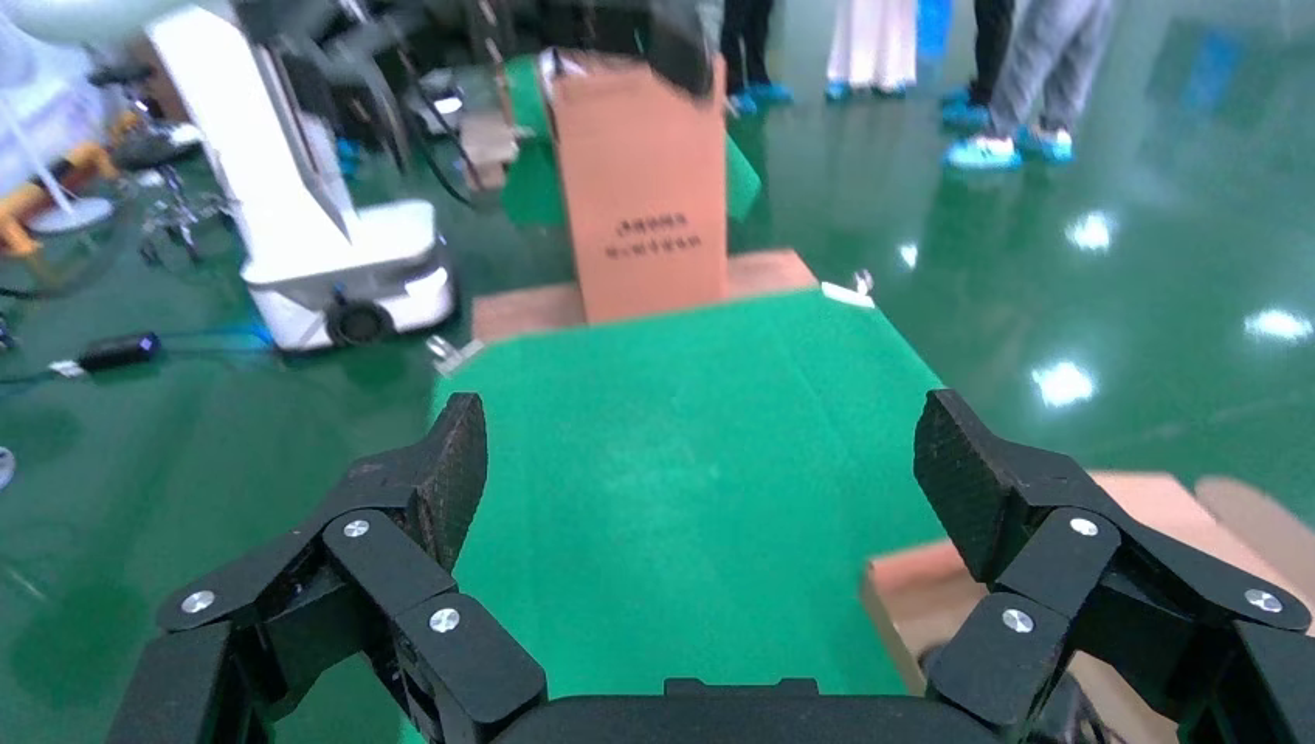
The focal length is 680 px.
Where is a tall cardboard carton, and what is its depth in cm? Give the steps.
Pixel: (644, 186)
Endpoints: (565, 195), (724, 168)
Apparent size = √((724 − 565)² + (195 − 168)²) = 161 px
Physical size ≈ 37.9 cm
Depth = focal length × physical size / apparent size = 680 × 37.9 / 161 = 160.1 cm
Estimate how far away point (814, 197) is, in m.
2.628
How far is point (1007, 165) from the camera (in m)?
2.723
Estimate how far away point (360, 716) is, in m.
1.145
